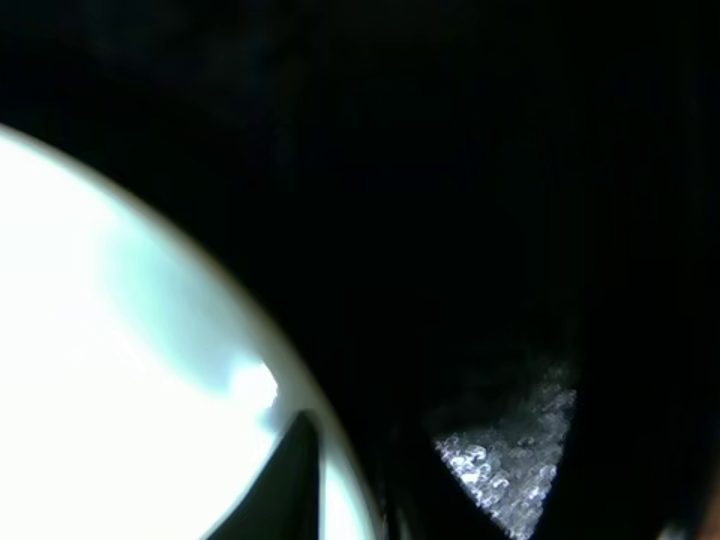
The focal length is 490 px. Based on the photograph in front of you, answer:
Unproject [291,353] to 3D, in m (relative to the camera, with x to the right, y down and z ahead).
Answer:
(-0.014, 0.017, 0.099)

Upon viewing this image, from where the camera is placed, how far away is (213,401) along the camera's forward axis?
10.5 centimetres

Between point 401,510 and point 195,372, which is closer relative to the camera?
point 401,510

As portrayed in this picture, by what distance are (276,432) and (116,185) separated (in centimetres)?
6.1

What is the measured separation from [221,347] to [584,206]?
0.245ft

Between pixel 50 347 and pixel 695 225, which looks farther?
pixel 50 347

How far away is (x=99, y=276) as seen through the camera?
0.103 metres

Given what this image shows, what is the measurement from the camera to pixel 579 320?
8.8cm

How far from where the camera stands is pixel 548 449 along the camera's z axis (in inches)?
3.76

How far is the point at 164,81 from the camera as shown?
0.291 ft

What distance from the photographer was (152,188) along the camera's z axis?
9.5 centimetres

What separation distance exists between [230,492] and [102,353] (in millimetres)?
43

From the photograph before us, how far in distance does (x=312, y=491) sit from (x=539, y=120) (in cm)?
7.0

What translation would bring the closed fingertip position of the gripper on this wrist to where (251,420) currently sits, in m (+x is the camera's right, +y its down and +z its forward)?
(-0.019, -0.002, 0.010)

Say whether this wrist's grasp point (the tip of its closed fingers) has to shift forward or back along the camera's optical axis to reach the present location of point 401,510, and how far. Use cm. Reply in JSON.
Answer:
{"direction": "back", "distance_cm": 2.6}

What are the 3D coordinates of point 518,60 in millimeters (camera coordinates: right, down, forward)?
(25, -34, 79)

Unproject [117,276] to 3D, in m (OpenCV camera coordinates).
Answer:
(-0.052, 0.001, 0.102)

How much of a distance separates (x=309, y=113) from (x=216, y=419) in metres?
0.068

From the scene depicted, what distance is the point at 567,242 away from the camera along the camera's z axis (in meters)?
0.085

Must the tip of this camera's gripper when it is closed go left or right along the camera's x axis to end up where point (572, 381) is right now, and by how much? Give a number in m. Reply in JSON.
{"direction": "right", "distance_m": 0.043}

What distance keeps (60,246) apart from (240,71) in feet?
0.182

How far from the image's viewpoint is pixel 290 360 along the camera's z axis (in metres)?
0.100

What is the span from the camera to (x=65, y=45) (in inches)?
3.52

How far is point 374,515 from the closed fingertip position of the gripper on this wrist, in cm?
1.8

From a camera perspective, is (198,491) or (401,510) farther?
(198,491)
